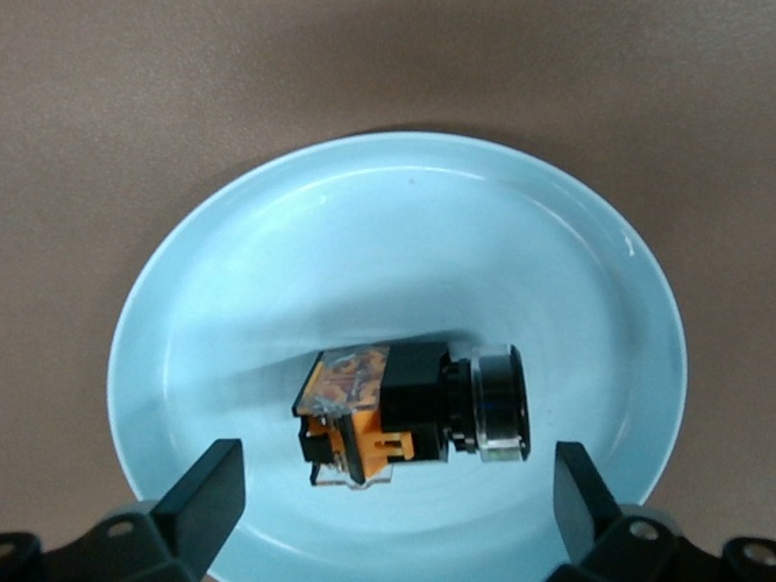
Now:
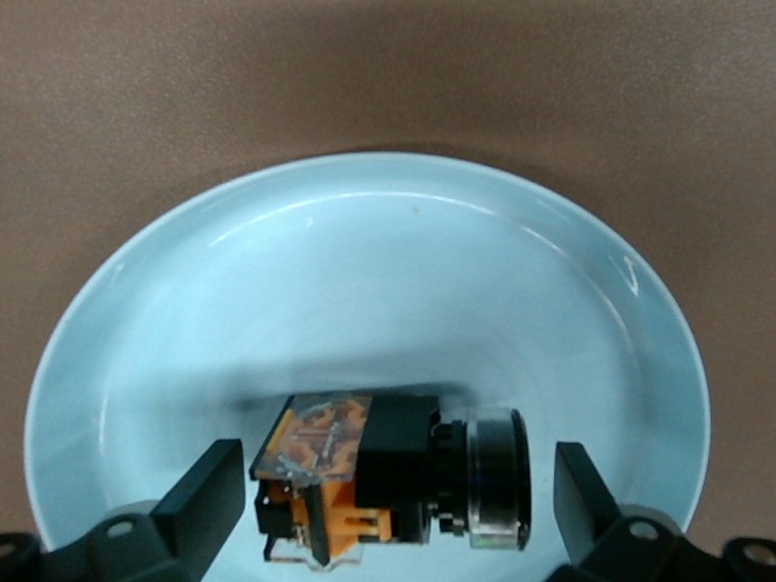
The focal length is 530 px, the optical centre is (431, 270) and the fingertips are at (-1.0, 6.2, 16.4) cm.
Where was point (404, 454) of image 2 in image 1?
[419, 387]
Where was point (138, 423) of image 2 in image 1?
[195, 381]
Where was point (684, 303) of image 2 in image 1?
[657, 243]
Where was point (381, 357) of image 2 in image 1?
[396, 312]
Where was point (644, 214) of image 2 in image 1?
[613, 166]
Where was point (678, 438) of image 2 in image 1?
[659, 362]
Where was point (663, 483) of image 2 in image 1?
[650, 404]
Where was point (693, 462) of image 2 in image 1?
[672, 382]
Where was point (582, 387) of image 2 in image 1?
[572, 325]
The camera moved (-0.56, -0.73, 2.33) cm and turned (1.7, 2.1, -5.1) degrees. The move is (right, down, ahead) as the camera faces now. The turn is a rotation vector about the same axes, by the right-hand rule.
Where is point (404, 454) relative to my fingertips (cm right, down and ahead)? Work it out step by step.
Match in image 1: (419, 387)
Lens distortion: small
Corrected for the turn = (419, 387) rotated by (-1.7, -2.1, 5.1) degrees = (388, 401)
Shift in y = 401 - 454 = -53 px
Pixels from centre = 401 - 270 = 131 px
Depth = (focal length × move down - pixels from centre × move ahead) / shift = (530 × (-0.73) - 131 × 2.33) / (-53) = (-386.9 - 305.23) / (-53) = -692.13 / (-53) = 13.1 cm
Right of the camera = (x - centre x) × depth / focal length = (404 - 431) × 13.1 / 530 = -0.7 cm
Down from the camera = (y - centre y) × depth / focal length = (454 - 270) × 13.1 / 530 = 4.5 cm
Offset = (right, down, depth) - fingertips = (-0.7, 4.5, 13.1) - (-1.0, 6.2, 16.4) = (0.3, -1.7, -3.3) cm
Is that point where the fingertips would close? no
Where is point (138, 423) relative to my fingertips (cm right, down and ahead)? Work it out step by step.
Match in image 1: (195, 381)
Lens distortion: small
Corrected for the turn = (195, 381) rotated by (-1.7, -2.1, 5.1) degrees = (160, 377)
Shift in y = 377 - 423 = -46 px
Pixels from centre = 377 - 270 = 107 px
Depth = (focal length × move down - pixels from centre × move ahead) / shift = (530 × (-0.73) - 107 × 2.33) / (-46) = (-386.9 - 249.31) / (-46) = -636.21 / (-46) = 13.8 cm
Right of the camera = (x - centre x) × depth / focal length = (138 - 431) × 13.8 / 530 = -7.6 cm
Down from the camera = (y - centre y) × depth / focal length = (423 - 270) × 13.8 / 530 = 4.0 cm
Offset = (right, down, depth) - fingertips = (-7.6, 4.0, 13.8) - (-1.0, 6.2, 16.4) = (-6.6, -2.2, -2.6) cm
Is that point where the fingertips would close? no
